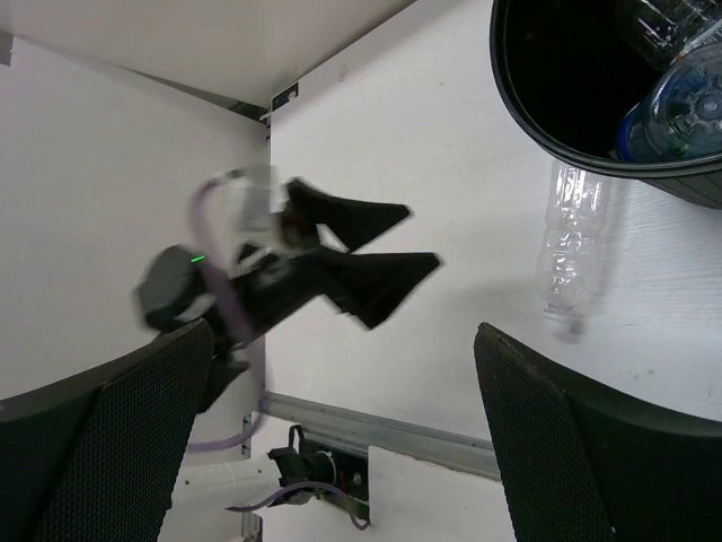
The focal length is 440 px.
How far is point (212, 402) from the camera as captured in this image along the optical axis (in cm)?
42.3

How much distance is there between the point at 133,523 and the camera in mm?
98

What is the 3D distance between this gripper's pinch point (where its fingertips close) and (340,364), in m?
0.693

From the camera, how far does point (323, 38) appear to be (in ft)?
2.798

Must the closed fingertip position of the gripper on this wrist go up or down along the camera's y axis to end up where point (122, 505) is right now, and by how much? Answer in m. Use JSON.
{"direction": "down", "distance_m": 0.032}

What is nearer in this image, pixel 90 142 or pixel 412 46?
pixel 412 46

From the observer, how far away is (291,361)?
94.3 cm

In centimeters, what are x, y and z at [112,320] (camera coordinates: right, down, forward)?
(-49.8, 8.4, 87.6)

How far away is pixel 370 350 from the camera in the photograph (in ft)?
2.519

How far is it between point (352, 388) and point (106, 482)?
0.726 m

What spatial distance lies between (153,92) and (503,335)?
105.1 centimetres

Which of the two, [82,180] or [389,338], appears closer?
[389,338]

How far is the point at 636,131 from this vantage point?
1.238 feet

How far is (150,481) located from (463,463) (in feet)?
1.928

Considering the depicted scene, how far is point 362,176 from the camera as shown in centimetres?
81.4

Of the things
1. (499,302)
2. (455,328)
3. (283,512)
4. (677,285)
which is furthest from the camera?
(283,512)

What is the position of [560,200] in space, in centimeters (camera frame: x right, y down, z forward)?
(24.4, -9.5, 54.0)

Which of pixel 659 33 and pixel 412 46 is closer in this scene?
pixel 659 33

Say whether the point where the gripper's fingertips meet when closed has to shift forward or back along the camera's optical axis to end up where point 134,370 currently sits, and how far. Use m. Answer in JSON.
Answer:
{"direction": "back", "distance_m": 0.051}

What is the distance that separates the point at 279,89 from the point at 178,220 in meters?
0.386

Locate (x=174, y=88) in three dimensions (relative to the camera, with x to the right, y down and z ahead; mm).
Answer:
(-422, -426, 988)

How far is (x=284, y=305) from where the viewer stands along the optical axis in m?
0.394

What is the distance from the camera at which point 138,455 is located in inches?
3.94

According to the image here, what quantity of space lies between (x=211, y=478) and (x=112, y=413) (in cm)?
61.0

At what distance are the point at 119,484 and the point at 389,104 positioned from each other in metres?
0.774

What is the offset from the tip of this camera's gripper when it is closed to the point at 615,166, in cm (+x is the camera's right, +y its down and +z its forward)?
(15.1, -8.0, 9.9)

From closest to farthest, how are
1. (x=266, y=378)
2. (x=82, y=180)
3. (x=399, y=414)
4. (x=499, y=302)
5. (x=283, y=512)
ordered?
(x=499, y=302) < (x=399, y=414) < (x=82, y=180) < (x=283, y=512) < (x=266, y=378)
